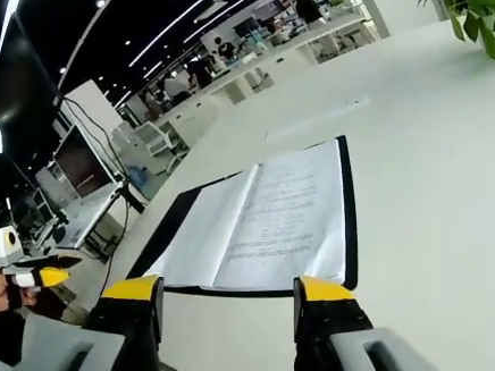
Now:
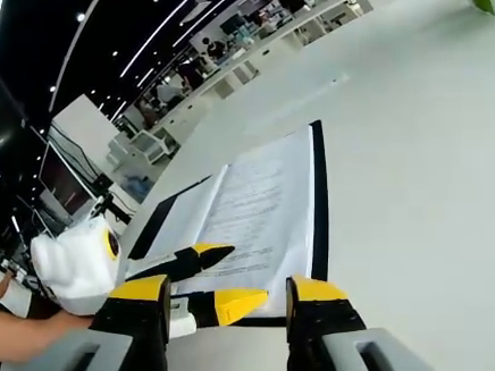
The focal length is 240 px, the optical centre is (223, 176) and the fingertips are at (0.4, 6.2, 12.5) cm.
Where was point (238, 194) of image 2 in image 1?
[274, 190]
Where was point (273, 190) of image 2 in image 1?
[308, 189]
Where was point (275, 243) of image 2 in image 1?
[314, 231]
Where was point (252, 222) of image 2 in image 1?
[290, 214]
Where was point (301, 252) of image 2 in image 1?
[338, 239]
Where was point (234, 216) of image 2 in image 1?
[271, 208]
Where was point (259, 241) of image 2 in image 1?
[298, 229]
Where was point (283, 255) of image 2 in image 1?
[322, 241]
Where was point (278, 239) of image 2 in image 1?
[317, 228]
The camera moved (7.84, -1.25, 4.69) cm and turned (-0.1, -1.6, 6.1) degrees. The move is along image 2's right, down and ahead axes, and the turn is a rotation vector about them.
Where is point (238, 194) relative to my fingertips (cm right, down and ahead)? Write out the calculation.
Same point in image 1: (274, 190)
Lens distortion: small
With the camera's turn undone = (274, 190) rotated by (0.1, 1.6, -6.1) degrees = (282, 184)
Disparity in x = 282 - 238 = 44 px
Pixels from centre = 282 - 223 = 59 px
Depth = (focal length * move right - pixels from centre * move ahead) / disparity = (240 * 7.84 - 59 * 4.69) / 44 = (1881.6 - 276.71) / 44 = 1604.89 / 44 = 36.5 cm
Right of the camera = (x - centre x) * depth / focal length = (238 - 223) * 36.5 / 240 = 2.3 cm
Down from the camera = (y - centre y) * depth / focal length = (194 - 176) * 36.5 / 240 = 2.7 cm
From the fingertips = (right, down, depth) - fingertips = (2.3, 2.7, 36.5) - (0.4, 6.2, 12.5) = (1.9, -3.5, 24.0) cm
Would the fingertips close on that exact spot? no
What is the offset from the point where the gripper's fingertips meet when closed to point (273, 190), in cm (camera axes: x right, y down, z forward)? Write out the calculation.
Same point in image 1: (308, 189)
Lens distortion: too large to triangulate
Depth by eye: about 31.4 cm
Right of the camera = (x - centre x) * depth / focal length = (273 - 223) * 31.4 / 240 = 6.5 cm
Down from the camera = (y - centre y) * depth / focal length = (190 - 176) * 31.4 / 240 = 1.8 cm
From the fingertips = (right, down, depth) - fingertips = (6.5, 1.8, 31.4) - (0.4, 6.2, 12.5) = (6.1, -4.4, 18.9) cm
Would the fingertips close on that exact spot? no
